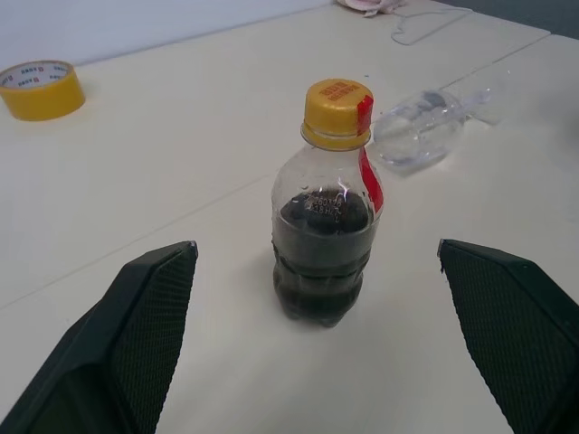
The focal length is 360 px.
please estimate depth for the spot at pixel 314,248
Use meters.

0.186

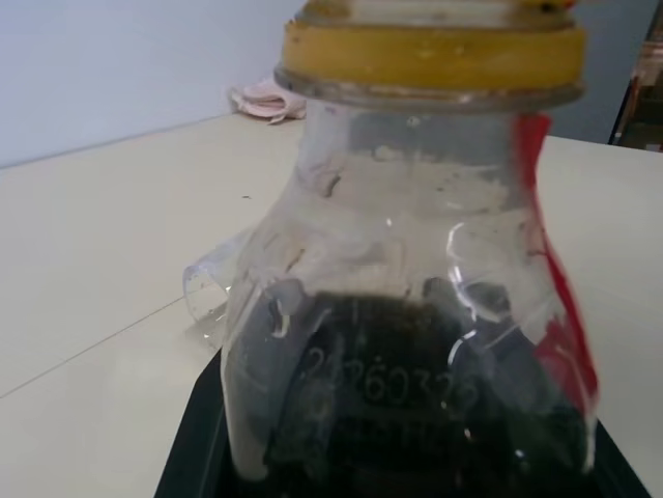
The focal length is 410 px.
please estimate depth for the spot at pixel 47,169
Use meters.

0.488

